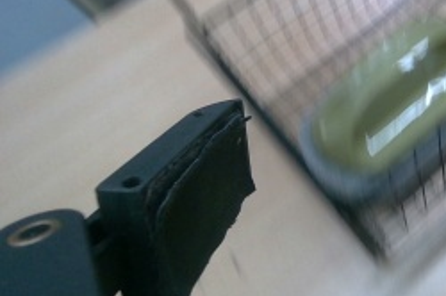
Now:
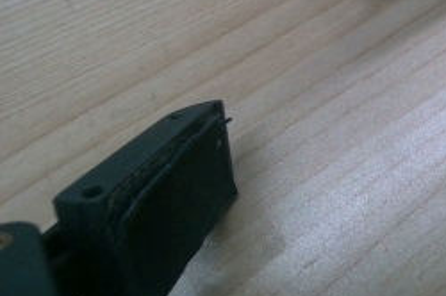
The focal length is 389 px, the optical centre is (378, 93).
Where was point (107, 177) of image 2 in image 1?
on the gripper
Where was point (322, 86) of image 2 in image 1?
out of view
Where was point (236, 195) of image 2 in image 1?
on the gripper
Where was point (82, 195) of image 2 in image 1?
on the gripper
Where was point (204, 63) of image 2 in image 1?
out of view
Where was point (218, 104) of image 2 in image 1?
on the gripper
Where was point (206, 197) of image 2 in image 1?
on the gripper
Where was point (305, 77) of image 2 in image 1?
out of view
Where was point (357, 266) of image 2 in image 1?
out of view
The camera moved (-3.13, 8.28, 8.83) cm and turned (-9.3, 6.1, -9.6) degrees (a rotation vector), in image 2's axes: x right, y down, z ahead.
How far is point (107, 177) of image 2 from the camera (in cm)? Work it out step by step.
Match in image 1: it moves with the camera, so can't triangulate
Depth by eye ≈ 5.6 cm
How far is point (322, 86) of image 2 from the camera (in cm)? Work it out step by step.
Match in image 1: out of view, so can't triangulate
Depth by eye ≈ 11.0 cm
